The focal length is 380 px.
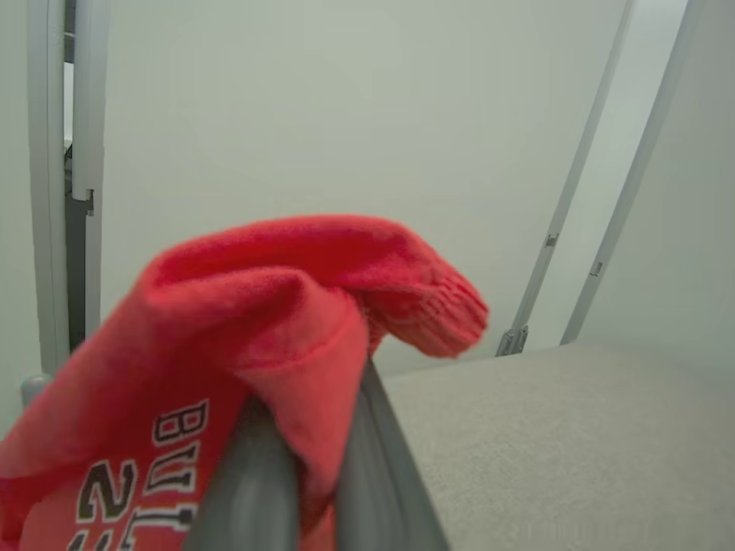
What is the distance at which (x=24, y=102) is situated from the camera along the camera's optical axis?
34.9cm

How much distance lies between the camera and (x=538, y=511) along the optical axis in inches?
11.82

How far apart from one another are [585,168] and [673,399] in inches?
26.31

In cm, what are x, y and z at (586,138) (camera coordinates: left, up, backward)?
(-54.8, 34.7, -100.2)

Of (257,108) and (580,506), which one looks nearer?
(580,506)

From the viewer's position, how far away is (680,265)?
881 mm

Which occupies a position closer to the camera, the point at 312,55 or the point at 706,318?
the point at 312,55

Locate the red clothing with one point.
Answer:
[262,307]

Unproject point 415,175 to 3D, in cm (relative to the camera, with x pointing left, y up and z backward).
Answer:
(-8.5, 18.5, -71.2)

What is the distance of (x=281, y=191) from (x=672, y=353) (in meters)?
0.92

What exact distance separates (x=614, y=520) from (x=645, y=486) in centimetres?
7.4

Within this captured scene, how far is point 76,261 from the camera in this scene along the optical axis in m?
0.43

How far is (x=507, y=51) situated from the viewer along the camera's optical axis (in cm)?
73.0

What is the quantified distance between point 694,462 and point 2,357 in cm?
80.7

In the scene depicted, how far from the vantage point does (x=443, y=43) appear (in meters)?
0.64

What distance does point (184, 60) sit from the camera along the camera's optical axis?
0.42 meters

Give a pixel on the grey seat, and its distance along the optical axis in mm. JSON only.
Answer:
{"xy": [599, 428], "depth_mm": 438}

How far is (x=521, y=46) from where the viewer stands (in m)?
0.75

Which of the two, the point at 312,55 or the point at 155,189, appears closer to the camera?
the point at 155,189
